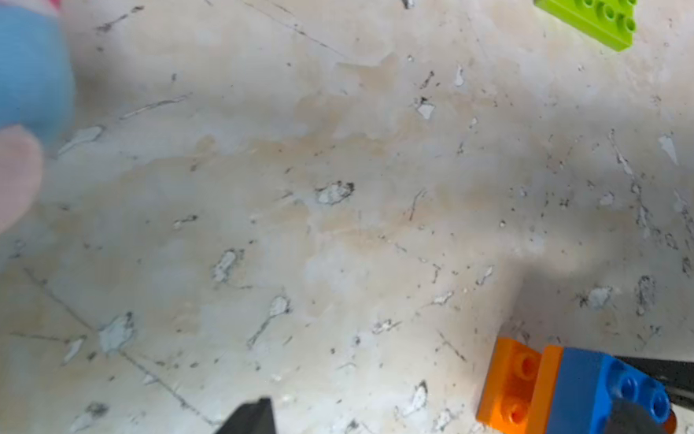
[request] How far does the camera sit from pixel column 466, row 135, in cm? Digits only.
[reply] 22.5
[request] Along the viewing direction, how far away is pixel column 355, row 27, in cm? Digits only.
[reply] 21.0
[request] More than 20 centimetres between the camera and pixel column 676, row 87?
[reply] yes
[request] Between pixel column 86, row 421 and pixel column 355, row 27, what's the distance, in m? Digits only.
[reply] 0.148
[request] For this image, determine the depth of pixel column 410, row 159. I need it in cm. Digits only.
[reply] 21.5
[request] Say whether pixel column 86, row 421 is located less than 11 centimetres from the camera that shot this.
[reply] no
